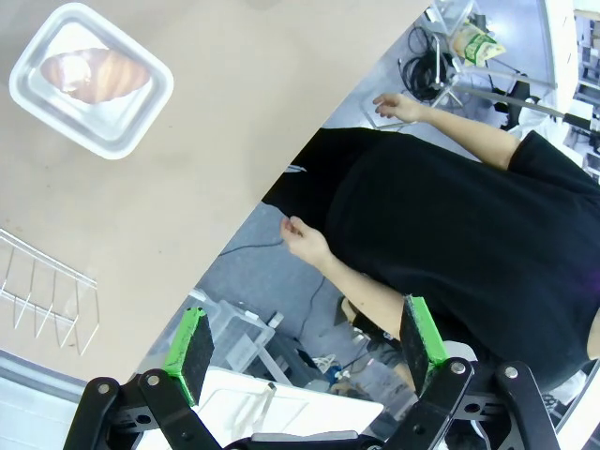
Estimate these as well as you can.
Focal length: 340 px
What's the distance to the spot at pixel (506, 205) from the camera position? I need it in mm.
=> 496 mm
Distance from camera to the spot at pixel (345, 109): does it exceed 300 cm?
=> no
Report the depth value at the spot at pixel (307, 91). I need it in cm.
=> 55.1 cm
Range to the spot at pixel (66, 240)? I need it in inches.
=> 16.3 in
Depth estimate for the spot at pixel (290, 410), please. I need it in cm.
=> 96.7 cm
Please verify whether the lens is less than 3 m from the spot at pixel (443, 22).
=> yes
